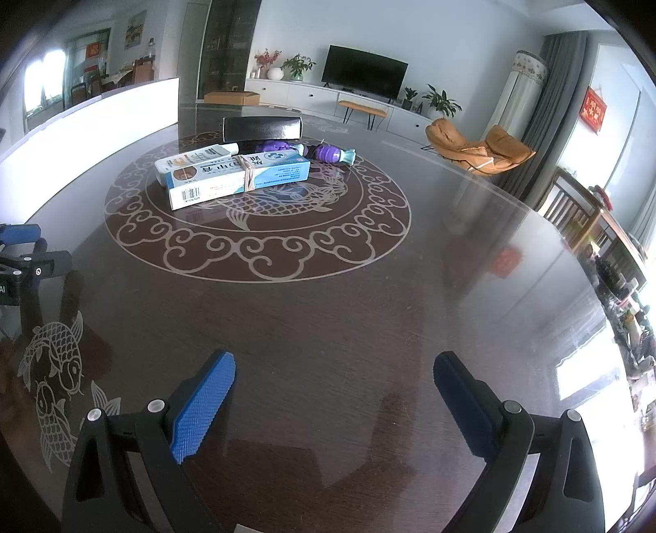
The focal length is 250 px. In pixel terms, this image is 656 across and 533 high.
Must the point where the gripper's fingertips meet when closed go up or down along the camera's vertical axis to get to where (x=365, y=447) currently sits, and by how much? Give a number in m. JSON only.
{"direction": "down", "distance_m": 0.038}

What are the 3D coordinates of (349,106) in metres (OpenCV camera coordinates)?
(0.166, -1.621, 1.944)

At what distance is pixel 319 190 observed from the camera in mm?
233

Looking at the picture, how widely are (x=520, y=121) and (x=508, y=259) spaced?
2418 millimetres

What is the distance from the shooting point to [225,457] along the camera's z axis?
0.261 ft

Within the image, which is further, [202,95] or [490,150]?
[202,95]

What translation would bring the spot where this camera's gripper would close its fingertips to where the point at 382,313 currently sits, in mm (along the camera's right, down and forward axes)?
(29, -17, 20)

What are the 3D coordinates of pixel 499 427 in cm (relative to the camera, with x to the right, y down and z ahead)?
(5.0, 4.3, 5.3)

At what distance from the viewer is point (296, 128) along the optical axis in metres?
0.266

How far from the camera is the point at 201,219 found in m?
0.172

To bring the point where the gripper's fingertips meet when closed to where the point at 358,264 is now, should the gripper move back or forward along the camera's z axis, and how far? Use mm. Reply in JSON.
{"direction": "forward", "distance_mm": 45}

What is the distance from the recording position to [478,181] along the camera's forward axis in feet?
1.416

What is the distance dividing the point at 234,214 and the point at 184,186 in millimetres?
49

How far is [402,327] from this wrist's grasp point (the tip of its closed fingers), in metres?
0.045

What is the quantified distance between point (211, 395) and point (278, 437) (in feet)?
0.114

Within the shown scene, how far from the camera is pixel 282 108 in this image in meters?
2.255

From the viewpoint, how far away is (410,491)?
0.082 metres

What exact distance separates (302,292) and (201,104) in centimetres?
67.5

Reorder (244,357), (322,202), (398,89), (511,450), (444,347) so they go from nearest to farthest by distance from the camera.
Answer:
(511,450) → (244,357) → (444,347) → (322,202) → (398,89)

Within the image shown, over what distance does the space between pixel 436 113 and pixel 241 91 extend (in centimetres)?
215.6

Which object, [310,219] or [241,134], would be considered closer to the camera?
[310,219]

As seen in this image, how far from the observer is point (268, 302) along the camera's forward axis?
0.137 meters

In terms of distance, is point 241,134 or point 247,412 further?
point 241,134

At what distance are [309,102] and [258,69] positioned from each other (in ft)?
2.697

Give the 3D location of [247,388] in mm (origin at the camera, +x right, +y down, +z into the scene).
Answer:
(-38, 49, 103)

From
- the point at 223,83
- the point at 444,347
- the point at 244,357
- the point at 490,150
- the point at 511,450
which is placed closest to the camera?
the point at 511,450

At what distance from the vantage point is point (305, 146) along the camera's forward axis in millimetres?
262
